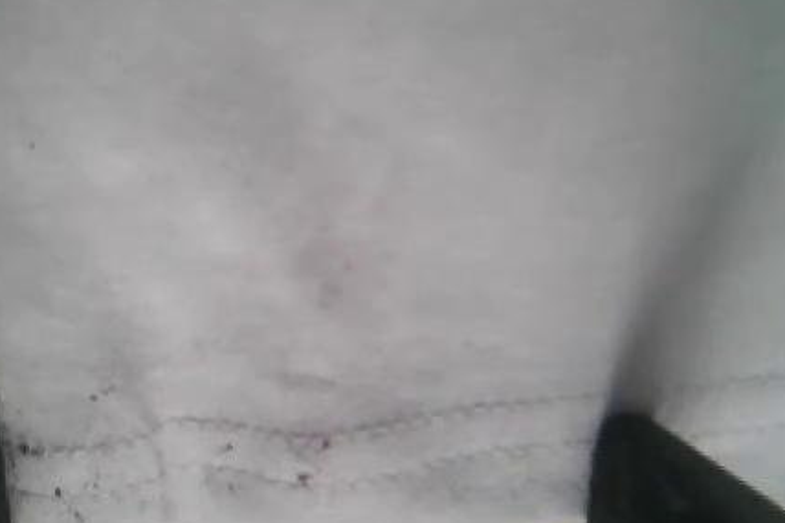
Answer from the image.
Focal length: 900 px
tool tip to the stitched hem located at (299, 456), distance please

0.4 centimetres

